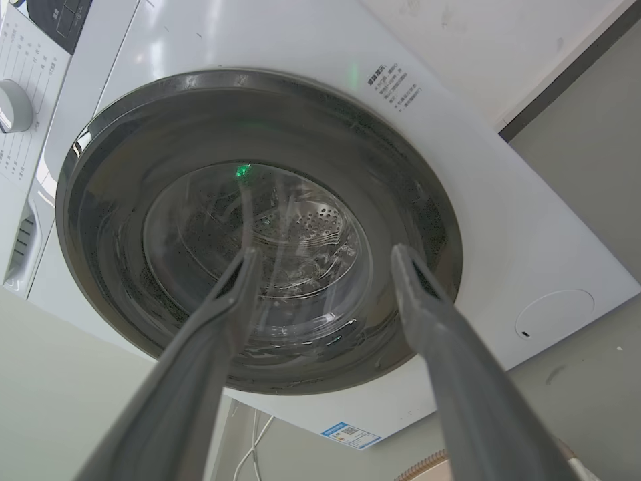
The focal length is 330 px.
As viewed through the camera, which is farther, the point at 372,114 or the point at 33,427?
the point at 33,427

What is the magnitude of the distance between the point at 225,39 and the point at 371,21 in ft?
0.44

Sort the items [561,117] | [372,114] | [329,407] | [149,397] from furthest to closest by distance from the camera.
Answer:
[561,117] → [329,407] → [372,114] → [149,397]

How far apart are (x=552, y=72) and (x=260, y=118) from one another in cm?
91.9

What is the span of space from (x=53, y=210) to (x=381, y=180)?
1.433ft

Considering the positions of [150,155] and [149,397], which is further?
[150,155]

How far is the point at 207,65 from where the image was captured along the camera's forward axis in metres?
0.31

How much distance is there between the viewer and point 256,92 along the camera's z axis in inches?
11.06

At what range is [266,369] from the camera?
532mm

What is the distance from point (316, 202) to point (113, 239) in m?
0.26

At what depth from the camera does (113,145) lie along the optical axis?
13.39 inches

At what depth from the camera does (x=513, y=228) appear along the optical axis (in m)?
0.39

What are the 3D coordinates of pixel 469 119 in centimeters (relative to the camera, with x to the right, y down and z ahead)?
(14.9, -12.2, 32.6)

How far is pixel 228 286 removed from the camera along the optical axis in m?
0.10

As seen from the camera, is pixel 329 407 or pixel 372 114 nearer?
pixel 372 114

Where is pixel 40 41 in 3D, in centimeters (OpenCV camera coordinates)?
(-31.0, -22.1, 34.7)

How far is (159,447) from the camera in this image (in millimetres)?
62

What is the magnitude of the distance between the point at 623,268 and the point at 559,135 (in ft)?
1.63

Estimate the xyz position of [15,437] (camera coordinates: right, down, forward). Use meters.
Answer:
(-1.059, 0.685, 1.084)

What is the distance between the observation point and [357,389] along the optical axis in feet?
1.93

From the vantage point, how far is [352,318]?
48.3 cm

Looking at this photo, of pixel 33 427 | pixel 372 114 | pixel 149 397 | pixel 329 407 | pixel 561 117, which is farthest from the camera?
pixel 33 427

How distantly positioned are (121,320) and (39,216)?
181 mm
